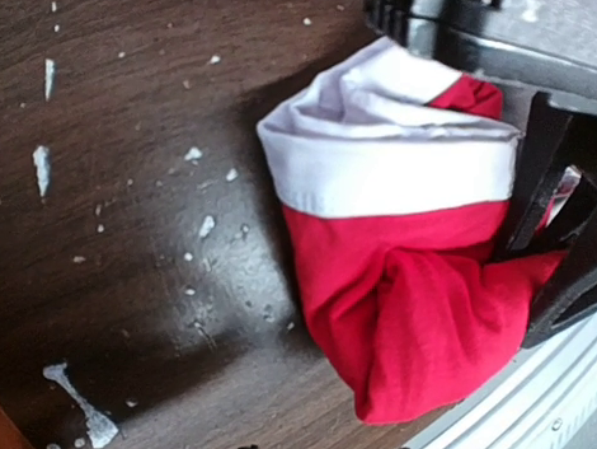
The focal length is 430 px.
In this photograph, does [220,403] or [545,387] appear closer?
[220,403]

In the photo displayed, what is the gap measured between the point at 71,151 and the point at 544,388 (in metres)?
0.271

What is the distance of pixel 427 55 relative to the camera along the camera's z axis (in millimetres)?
61

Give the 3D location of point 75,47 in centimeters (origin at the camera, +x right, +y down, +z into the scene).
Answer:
(-5.6, -4.5, 9.1)

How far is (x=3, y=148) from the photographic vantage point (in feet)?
0.288

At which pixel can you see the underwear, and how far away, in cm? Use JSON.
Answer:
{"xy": [398, 298], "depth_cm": 11.5}

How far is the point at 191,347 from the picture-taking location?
0.119m

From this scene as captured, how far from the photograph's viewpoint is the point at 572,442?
0.269 metres

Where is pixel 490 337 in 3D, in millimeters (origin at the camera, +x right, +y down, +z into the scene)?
(57, 33, 115)

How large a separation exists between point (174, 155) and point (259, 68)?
3.4cm

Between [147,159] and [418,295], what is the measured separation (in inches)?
3.21

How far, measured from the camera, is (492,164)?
0.120 meters

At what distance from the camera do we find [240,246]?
0.396 feet

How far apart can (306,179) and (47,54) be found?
74mm

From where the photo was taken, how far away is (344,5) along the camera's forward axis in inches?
4.77

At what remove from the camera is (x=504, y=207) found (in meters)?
0.130

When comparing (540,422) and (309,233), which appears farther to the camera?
(540,422)

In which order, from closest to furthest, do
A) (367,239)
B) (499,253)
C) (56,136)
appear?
(56,136)
(367,239)
(499,253)
